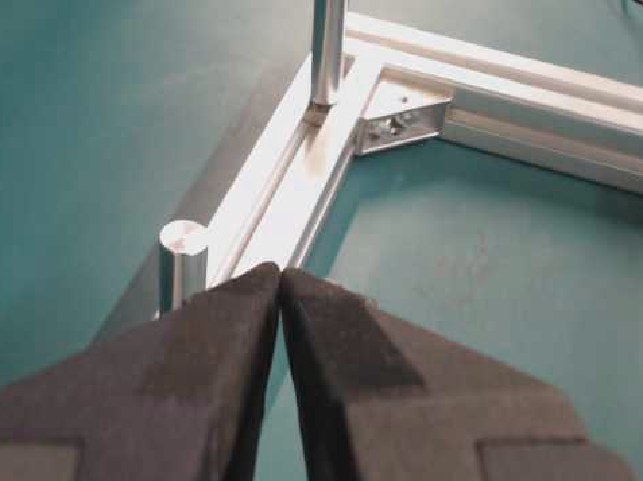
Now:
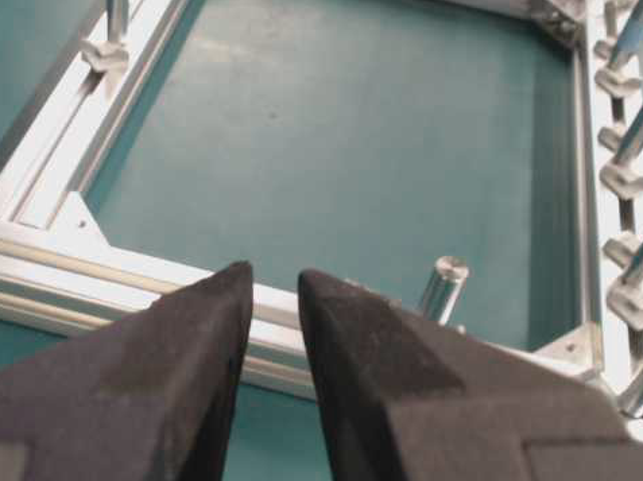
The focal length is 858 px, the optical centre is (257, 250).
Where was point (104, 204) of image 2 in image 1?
out of view
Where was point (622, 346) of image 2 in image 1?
out of view
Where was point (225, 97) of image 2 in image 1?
hidden
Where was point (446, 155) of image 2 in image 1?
out of view
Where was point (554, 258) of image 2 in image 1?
out of view
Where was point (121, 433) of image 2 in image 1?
on the gripper
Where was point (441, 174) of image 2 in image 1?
out of view
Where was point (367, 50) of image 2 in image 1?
[632, 342]
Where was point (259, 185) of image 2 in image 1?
out of view
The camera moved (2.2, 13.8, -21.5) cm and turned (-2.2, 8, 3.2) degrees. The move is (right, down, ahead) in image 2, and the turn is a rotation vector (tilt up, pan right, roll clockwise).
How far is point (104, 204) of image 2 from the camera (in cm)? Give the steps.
In image 1: out of view, so can't triangulate
Depth by eye ≈ 41.9 cm
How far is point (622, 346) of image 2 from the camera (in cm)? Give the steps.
In image 1: out of view, so can't triangulate
Depth by eye ≈ 37.0 cm
